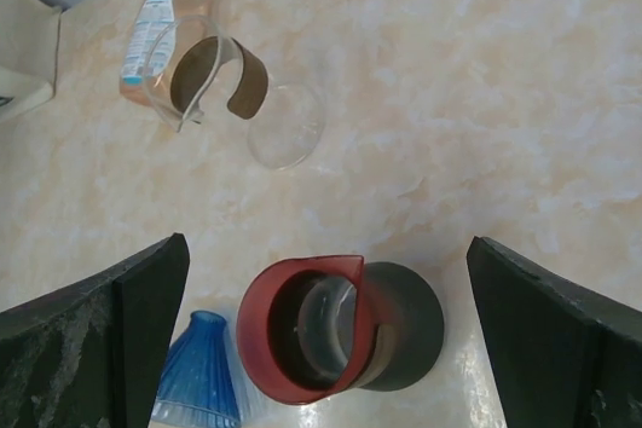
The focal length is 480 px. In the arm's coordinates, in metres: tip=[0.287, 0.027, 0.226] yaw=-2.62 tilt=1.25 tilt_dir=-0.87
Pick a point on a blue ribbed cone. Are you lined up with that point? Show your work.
Blue ribbed cone: at (196, 395)
Spot straight below the gripper: (472, 300)
Gap right in the image: about -0.204 m
Gap up in the image: about -0.067 m
Image right, in the arm's axes = (cos(yaw), sin(yaw)) = (cos(-2.62), sin(-2.62)) = (-0.867, -0.498)
Image up, in the arm's axes = (-sin(yaw), cos(yaw)) = (0.498, -0.867)
Move = gap right * image right + gap up * image up = -0.204 * (-0.867, -0.498) + (-0.067) * (0.498, -0.867) = (0.144, 0.160) m
Target = tip + move = (0.287, 0.027) + (0.144, 0.160) = (0.431, 0.187) m
Distance to move = sqrt(0.144^2 + 0.160^2) = 0.215 m
Lined up (within 0.02 m)? 0.215 >= 0.02, so no
